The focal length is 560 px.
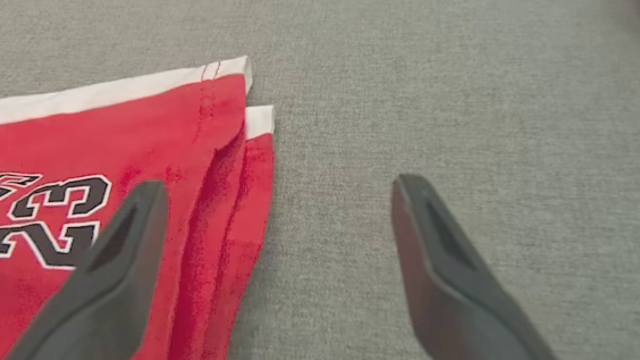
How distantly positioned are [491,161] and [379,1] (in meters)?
0.112

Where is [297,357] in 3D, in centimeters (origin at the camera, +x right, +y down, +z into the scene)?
(-0.7, 5.0, 16.0)

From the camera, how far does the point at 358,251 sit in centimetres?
17.6

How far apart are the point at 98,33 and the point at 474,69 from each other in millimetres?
190

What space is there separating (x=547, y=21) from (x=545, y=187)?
94 millimetres

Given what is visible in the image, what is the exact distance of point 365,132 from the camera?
206mm

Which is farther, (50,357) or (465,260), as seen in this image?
(465,260)

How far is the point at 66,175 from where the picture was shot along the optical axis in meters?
0.180

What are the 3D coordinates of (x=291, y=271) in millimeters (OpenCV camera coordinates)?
(-10, 28, 174)

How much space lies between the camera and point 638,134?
194mm

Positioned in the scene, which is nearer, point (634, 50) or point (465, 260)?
point (465, 260)

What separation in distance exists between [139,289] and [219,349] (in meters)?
0.065

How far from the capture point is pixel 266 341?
163 mm

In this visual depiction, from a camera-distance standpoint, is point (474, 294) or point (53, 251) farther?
point (53, 251)

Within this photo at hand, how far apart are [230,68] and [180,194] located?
78mm

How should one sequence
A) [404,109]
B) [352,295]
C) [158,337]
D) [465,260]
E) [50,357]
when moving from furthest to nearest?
[404,109], [352,295], [158,337], [465,260], [50,357]

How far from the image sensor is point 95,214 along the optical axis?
0.164m

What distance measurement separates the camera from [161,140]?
0.628 feet

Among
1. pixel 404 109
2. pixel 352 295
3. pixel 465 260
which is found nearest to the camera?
pixel 465 260

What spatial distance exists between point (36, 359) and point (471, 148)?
6.28 inches

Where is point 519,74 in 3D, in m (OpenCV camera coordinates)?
(0.076, -0.041, 0.219)

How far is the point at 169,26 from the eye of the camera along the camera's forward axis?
27.6 cm

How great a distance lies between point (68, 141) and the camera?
199 millimetres
